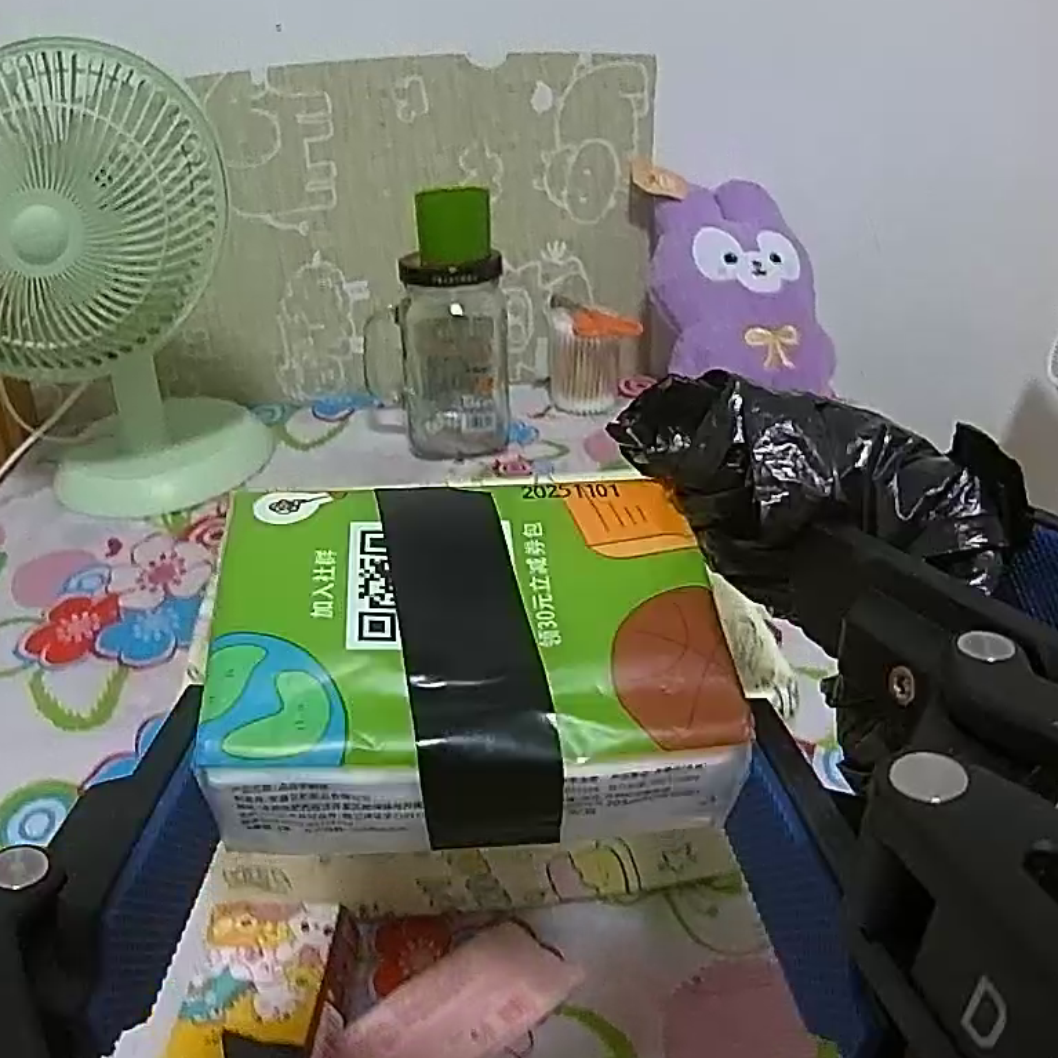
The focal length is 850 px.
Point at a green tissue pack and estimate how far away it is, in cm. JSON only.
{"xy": [465, 649], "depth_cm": 10.9}
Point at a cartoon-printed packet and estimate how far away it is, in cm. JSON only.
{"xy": [244, 966], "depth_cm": 23.5}
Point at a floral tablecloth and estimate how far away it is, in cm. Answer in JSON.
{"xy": [24, 621], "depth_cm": 45.0}
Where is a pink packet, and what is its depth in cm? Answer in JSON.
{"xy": [451, 1028], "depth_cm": 23.2}
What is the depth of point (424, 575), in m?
0.117
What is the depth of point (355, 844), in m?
0.102
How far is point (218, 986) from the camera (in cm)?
22.7
